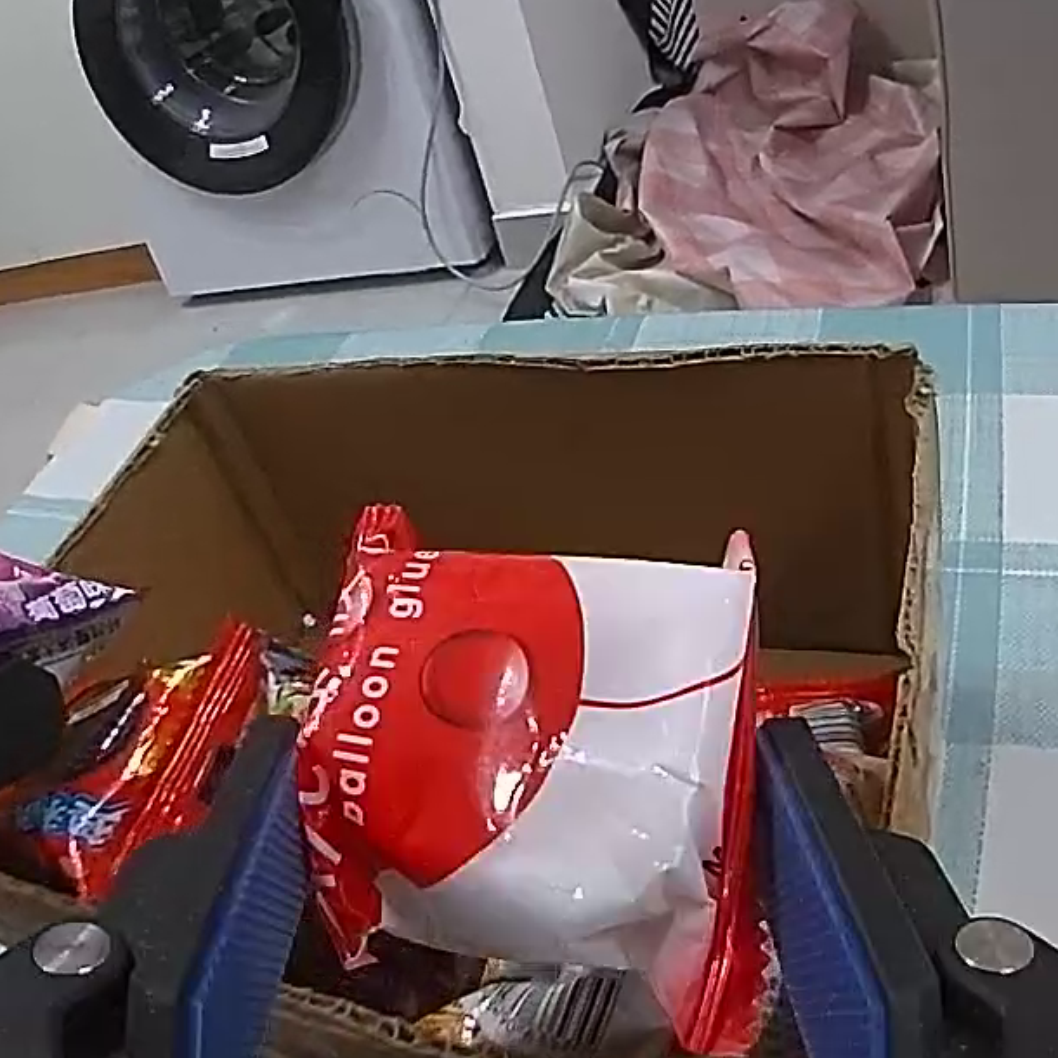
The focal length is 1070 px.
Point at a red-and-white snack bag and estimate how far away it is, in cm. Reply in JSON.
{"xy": [522, 753], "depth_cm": 10.5}
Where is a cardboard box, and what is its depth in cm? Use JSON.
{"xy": [810, 455], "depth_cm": 23.6}
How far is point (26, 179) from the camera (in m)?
1.930
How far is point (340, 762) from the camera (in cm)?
10.6
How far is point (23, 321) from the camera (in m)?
2.088
